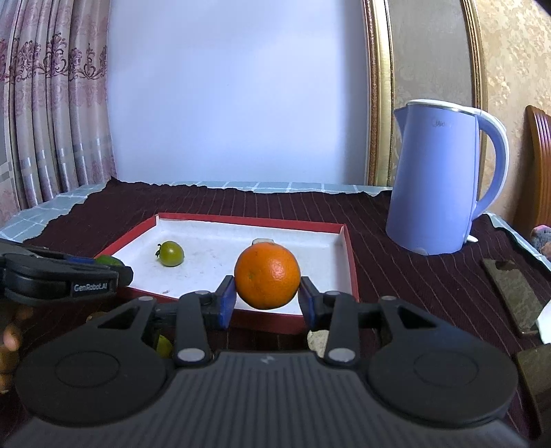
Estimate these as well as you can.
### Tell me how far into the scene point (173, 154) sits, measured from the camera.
Somewhere near 41.1 inches.

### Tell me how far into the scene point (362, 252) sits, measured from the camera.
Somewhere near 13.8 inches.

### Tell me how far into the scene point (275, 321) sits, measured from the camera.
Somewhere near 8.4 inches.

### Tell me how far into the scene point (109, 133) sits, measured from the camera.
Somewhere near 43.3 inches.

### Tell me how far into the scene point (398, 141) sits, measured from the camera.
Somewhere near 26.7 inches.

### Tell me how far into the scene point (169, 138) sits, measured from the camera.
Somewhere near 40.3 inches.

